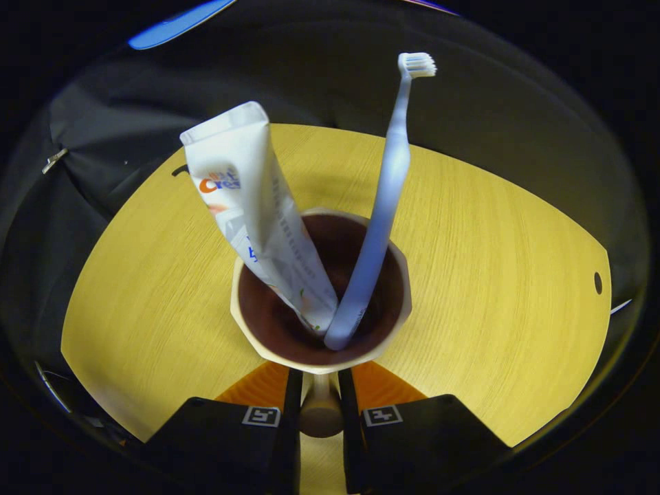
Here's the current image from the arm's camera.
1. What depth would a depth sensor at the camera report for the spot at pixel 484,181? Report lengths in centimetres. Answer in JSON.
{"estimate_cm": 29.1}
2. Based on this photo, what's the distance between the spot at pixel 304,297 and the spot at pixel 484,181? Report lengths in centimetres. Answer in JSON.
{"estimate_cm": 37.0}
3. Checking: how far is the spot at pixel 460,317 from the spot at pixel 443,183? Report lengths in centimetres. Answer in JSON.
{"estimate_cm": 21.4}
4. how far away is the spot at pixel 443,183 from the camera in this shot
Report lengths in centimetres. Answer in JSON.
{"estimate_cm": 28.8}
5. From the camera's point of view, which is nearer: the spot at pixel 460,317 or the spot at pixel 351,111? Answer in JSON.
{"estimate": "spot at pixel 460,317"}
